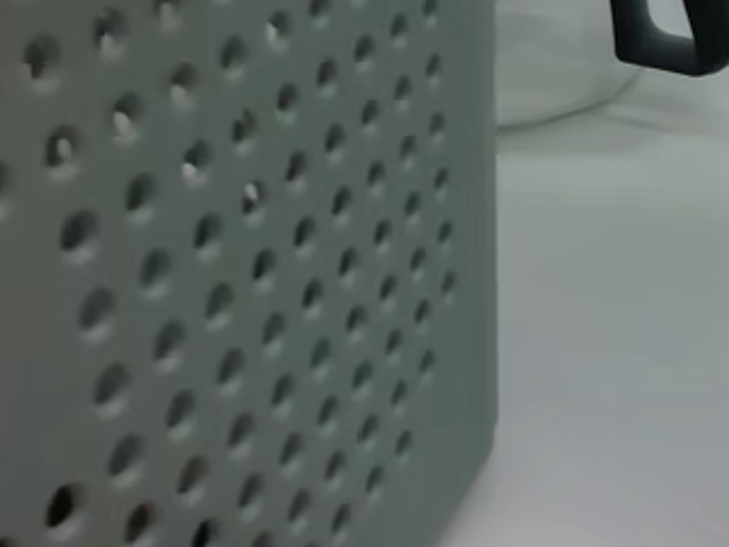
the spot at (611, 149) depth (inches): 17
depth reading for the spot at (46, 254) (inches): 6
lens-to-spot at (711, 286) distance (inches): 14
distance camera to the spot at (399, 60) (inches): 8
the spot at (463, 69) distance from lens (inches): 9
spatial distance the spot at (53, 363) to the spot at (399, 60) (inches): 3
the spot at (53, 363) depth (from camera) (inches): 6
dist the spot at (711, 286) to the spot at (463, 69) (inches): 6
